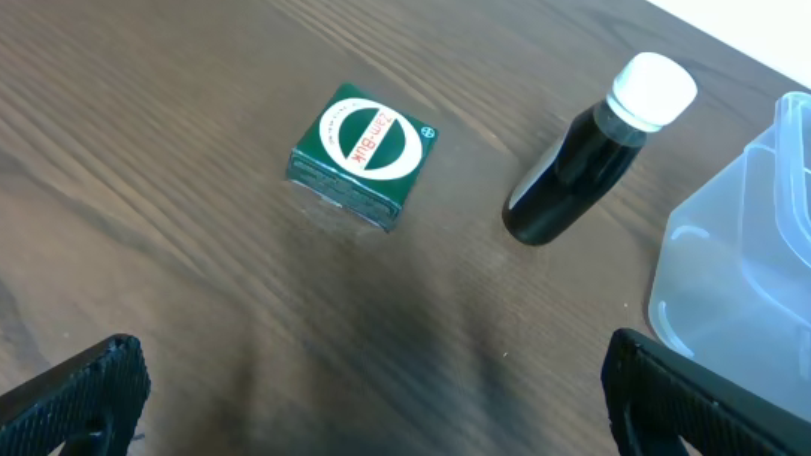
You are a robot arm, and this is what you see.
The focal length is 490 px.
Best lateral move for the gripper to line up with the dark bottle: right.
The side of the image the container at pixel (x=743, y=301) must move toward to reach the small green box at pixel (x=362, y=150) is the left.
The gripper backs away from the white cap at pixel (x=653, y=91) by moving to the left.
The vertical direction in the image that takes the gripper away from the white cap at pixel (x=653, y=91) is down.
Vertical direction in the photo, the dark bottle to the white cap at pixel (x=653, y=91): up.
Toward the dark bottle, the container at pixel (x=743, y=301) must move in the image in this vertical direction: up.
